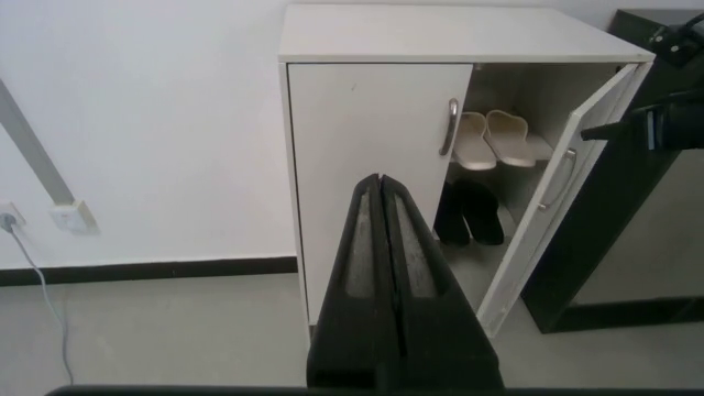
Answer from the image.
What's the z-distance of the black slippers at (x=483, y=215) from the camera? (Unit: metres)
Estimated at 0.897 m.
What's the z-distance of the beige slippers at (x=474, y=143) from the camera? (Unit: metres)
Estimated at 0.713 m.
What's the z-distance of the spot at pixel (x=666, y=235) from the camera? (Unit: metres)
Estimated at 0.840 m.
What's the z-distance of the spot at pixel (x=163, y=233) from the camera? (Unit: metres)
Estimated at 1.056 m.
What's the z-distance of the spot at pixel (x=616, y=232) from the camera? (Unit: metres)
Estimated at 0.787 m.
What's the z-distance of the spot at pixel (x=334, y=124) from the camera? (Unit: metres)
Estimated at 0.525 m.
